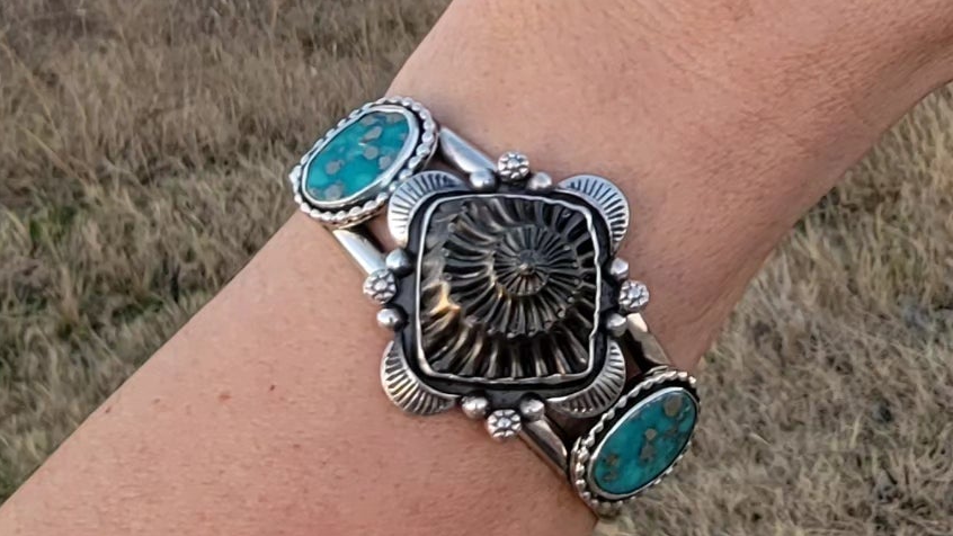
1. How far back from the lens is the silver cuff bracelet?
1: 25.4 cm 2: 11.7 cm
1
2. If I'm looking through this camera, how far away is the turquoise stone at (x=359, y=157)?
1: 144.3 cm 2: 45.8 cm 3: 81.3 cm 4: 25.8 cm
4
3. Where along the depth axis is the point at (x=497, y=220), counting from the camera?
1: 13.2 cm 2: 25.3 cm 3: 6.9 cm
2
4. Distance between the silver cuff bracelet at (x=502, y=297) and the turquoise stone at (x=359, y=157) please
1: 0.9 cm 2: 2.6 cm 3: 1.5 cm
2
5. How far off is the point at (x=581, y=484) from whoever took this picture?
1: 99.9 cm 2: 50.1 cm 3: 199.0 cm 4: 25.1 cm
4
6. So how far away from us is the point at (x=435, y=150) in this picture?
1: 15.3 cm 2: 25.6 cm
2
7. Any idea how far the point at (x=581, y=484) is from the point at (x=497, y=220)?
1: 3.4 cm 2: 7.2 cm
1
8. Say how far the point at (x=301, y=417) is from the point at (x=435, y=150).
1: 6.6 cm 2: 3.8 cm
2
